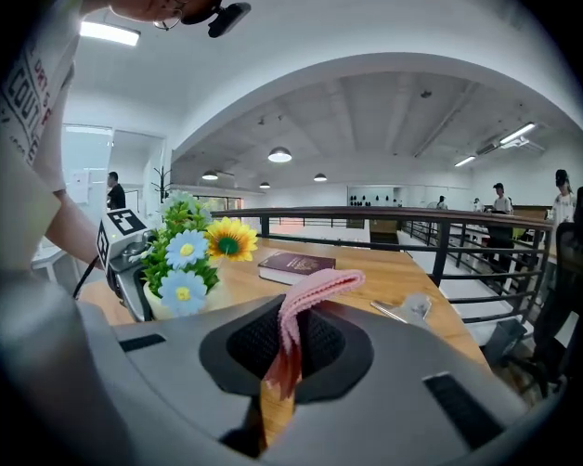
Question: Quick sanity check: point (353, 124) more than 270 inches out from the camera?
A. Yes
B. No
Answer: B

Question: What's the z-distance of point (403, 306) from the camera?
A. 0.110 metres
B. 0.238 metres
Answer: B

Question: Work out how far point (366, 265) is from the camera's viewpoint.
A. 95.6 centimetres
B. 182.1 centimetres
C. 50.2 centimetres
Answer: C

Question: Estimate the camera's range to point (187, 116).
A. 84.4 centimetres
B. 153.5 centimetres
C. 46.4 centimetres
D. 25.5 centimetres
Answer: B

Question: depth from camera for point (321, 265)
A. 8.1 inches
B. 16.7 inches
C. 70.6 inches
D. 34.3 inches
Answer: B

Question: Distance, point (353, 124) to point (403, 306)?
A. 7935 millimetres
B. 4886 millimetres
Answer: B

